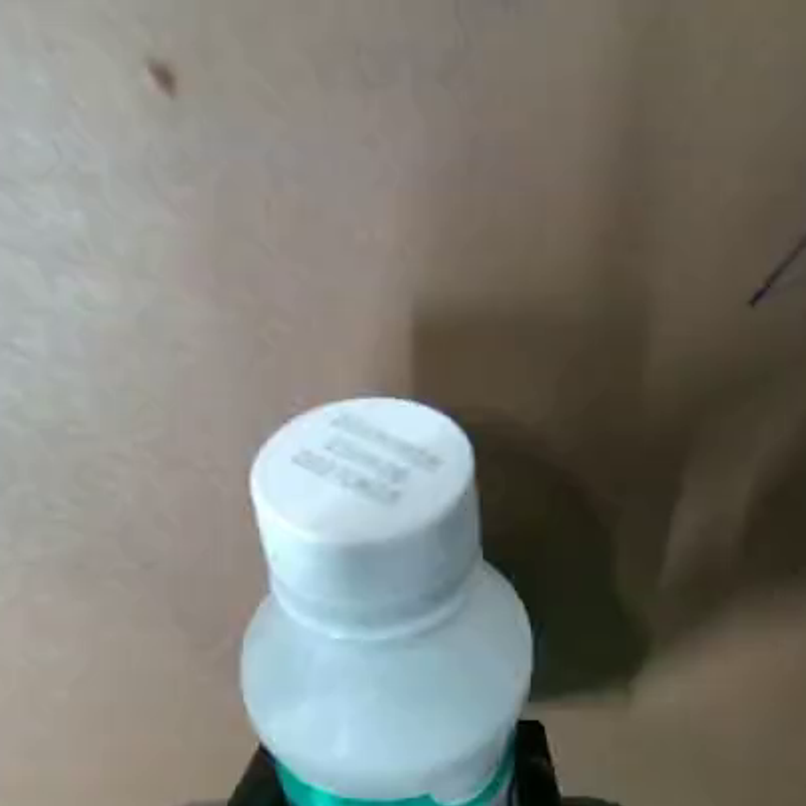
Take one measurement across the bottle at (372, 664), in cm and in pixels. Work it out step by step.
True span ≈ 4.3 cm
Opposite edges: (242, 657), (528, 673)
Apparent span = √((528 − 242)² + (673 − 657)²) = 286 px
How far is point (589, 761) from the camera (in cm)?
18.8
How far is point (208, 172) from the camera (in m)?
0.102
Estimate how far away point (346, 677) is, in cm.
10.2
